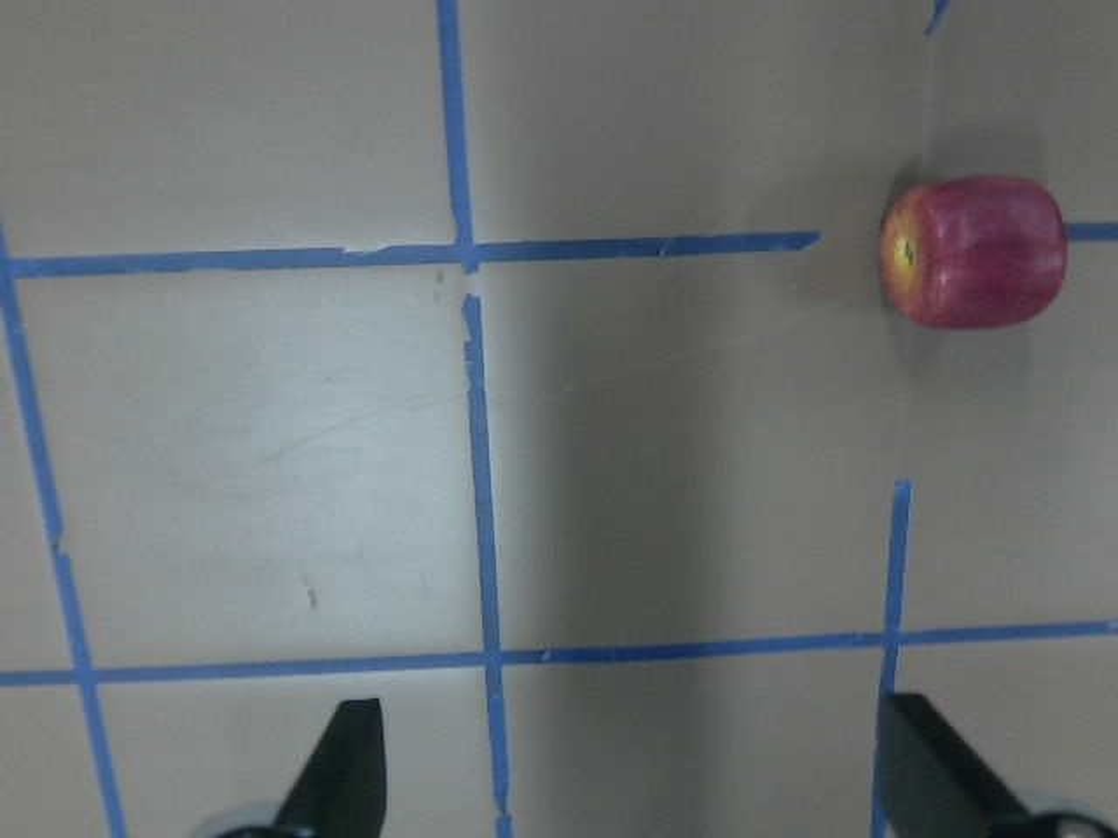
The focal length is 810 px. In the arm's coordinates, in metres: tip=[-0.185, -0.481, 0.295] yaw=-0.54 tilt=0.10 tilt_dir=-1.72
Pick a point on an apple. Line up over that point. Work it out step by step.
Apple: pixel (972, 254)
Spot straight below the gripper: (569, 419)
Error right in the image ≈ 0.180 m
Error up in the image ≈ 0.086 m
Image right, in the arm's axes = (cos(yaw), sin(yaw)) = (cos(-0.54), sin(-0.54)) = (0.858, -0.514)
Image up, in the arm's axes = (-sin(yaw), cos(yaw)) = (0.514, 0.858)
Move = error right · image right + error up · image up = 0.180 · (0.858, -0.514) + 0.086 · (0.514, 0.858) = (0.199, -0.019) m
Target = tip + move = (-0.185, -0.481) + (0.199, -0.019) = (0.014, -0.500) m
Length of the move = √(0.199² + (-0.019)²) = 0.200 m
Already lined up (within 0.02 m)? 0.200 ≥ 0.02, so no
